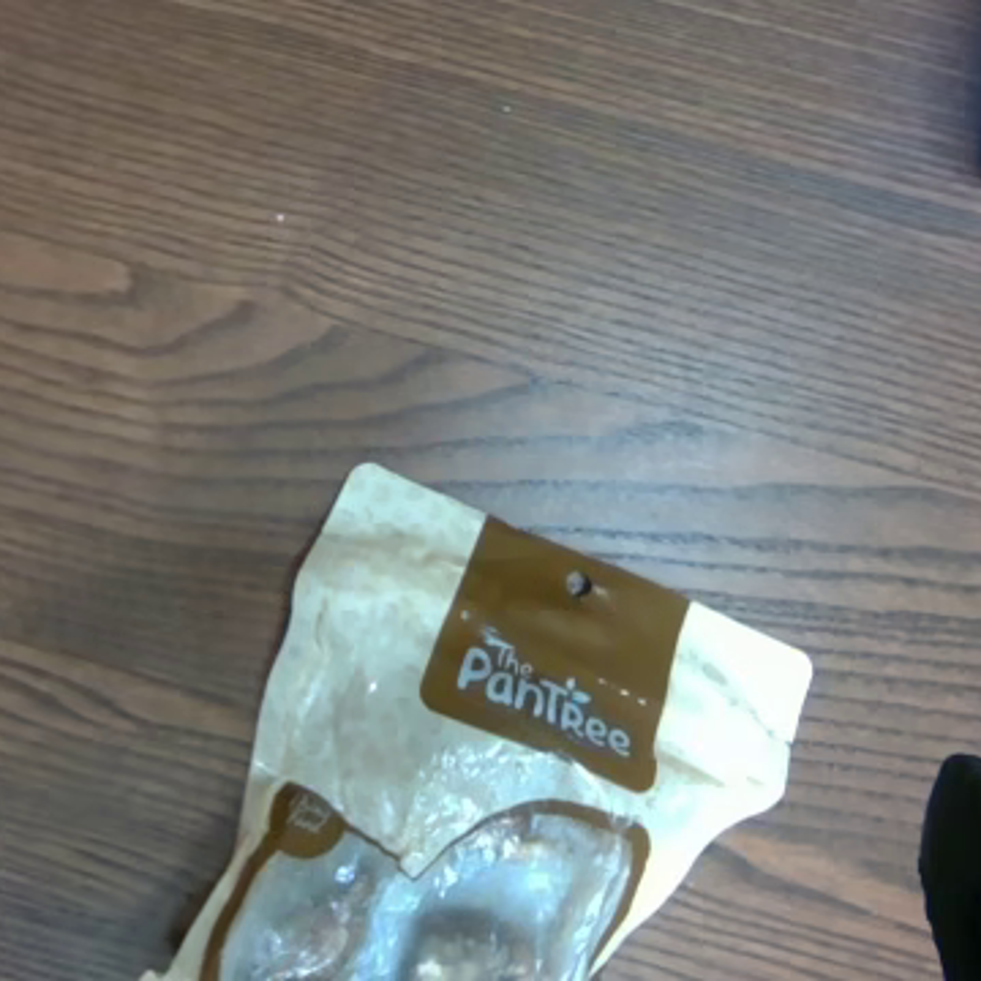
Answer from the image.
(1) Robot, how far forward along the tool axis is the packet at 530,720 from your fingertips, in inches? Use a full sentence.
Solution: The fingertips would come level with the packet at 530,720 after a forward move of 6 inches.
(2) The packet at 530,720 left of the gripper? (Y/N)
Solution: N
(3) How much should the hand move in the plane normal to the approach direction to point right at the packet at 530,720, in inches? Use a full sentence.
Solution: In gripper coordinates, pointing the fingers straight at the packet at 530,720 calls for a shift of 1 inch right and 4 inches down.
